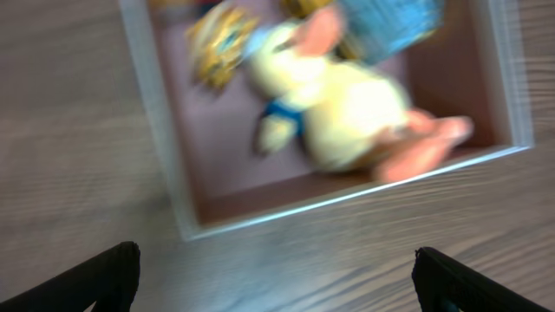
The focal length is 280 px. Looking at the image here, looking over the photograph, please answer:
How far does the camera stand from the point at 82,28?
0.656ft

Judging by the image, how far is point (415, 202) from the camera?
0.825 ft

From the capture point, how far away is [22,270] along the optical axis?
19.8 cm

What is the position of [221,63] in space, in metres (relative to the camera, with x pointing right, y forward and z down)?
(-0.035, 0.173, -0.058)

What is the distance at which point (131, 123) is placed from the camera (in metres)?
0.208

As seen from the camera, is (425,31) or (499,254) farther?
(499,254)

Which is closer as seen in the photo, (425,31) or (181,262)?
(425,31)

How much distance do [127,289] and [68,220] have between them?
0.510ft

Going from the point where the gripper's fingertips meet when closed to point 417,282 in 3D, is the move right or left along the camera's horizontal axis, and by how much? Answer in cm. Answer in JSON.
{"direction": "right", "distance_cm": 4.8}

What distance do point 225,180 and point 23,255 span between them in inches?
5.92

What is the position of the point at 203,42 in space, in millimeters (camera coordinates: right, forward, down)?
(-45, 169, -69)

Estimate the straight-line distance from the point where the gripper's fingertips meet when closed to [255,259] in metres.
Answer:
0.142

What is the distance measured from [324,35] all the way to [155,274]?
20.9 centimetres

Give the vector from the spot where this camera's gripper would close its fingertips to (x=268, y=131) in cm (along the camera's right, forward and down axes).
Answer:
(-0.6, 9.2, -5.1)

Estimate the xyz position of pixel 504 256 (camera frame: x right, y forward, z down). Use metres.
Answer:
(0.219, 0.270, 0.096)

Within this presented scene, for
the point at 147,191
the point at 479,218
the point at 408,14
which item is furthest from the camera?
the point at 479,218

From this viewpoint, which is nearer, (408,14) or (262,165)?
(408,14)

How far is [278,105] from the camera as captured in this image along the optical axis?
186 millimetres

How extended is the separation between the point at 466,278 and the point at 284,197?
0.109 meters

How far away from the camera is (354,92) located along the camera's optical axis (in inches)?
6.83

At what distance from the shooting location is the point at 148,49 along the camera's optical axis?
0.413 ft

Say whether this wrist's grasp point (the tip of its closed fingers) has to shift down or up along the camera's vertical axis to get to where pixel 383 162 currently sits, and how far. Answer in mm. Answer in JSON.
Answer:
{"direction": "up", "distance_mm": 31}

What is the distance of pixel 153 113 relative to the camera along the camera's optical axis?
0.210 meters

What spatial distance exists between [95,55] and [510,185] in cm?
37.6

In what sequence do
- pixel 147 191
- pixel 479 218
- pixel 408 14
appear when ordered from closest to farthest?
pixel 408 14 < pixel 147 191 < pixel 479 218

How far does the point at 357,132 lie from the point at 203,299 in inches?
6.84

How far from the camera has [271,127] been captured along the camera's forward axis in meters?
0.186
